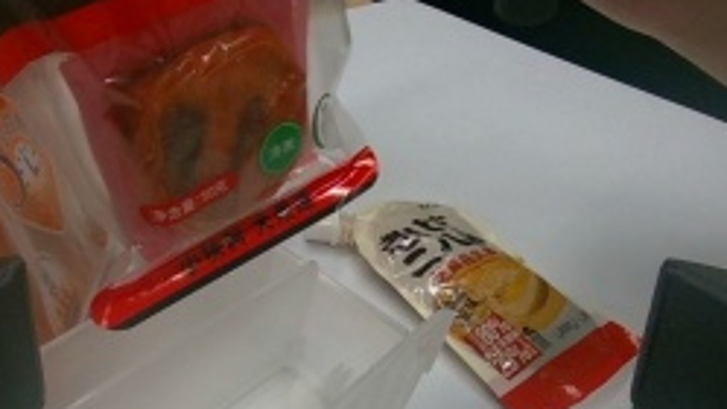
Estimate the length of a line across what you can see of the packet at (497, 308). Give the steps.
Physical size ≈ 14.9 cm
Edge pixels: (380, 205), (590, 391)
Size in the image = √((590 − 380)² + (391 − 205)²) = 281 px
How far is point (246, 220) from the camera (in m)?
0.20
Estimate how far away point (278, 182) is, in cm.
19.8
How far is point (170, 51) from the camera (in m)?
0.15
